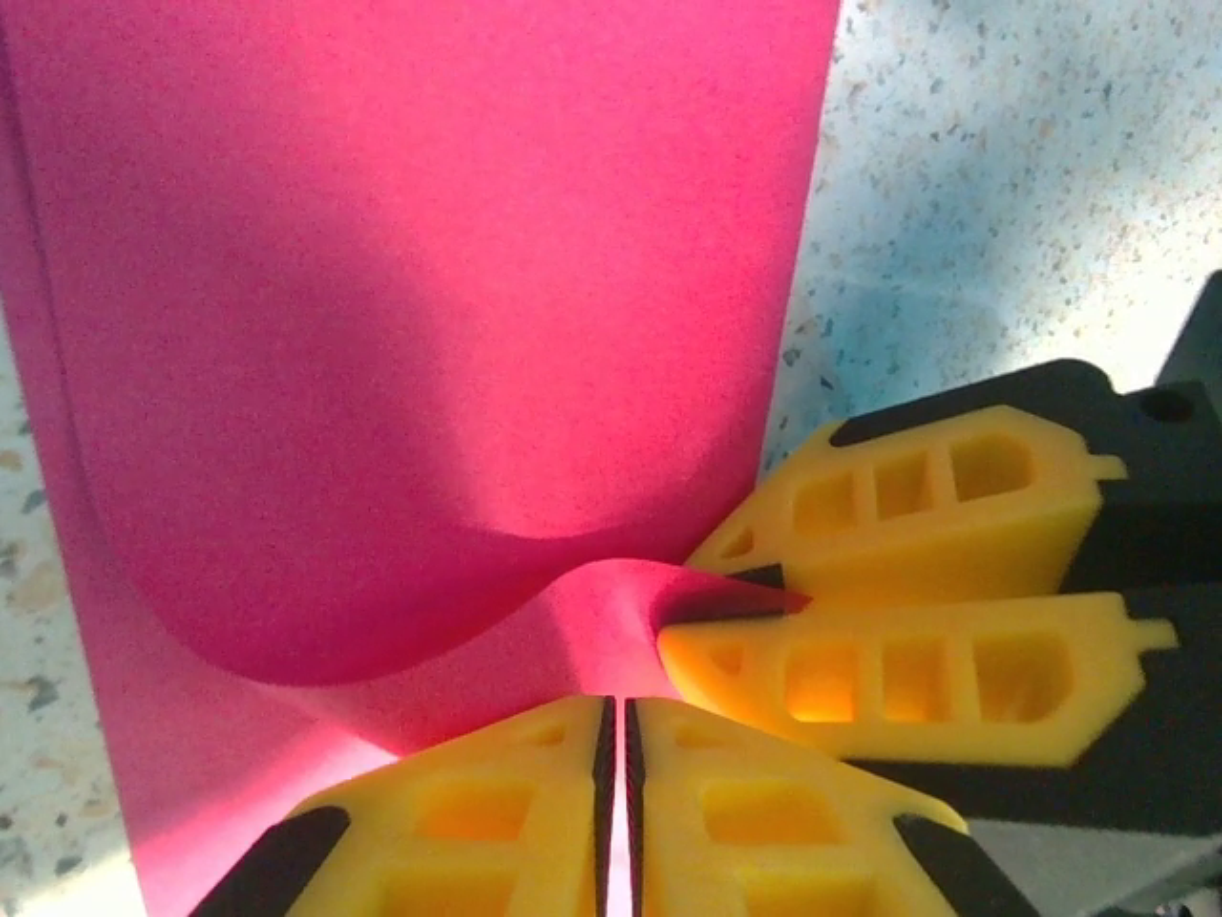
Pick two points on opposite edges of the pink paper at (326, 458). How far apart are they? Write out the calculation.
Real span ≈ 9.7 cm
Opposite edges: (42, 458), (757, 458)
Apparent span = 757 - 42 = 715 px
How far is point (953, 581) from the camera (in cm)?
10.6
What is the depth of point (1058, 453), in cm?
9.7
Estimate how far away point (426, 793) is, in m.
0.067
